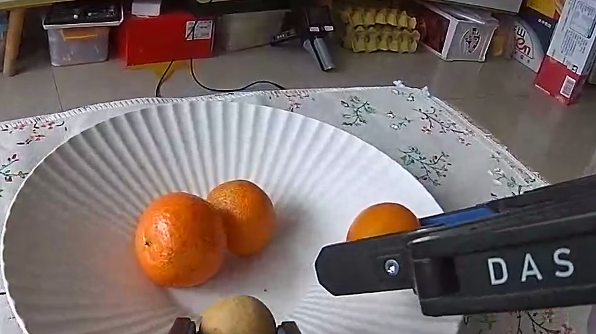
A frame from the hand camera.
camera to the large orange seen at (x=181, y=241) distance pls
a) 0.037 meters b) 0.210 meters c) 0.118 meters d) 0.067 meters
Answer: b
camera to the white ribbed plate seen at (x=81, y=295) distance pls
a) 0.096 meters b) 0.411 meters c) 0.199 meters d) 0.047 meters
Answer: c
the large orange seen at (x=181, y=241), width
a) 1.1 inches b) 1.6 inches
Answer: b
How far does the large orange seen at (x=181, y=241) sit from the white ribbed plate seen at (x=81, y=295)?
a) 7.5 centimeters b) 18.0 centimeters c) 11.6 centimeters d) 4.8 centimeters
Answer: d
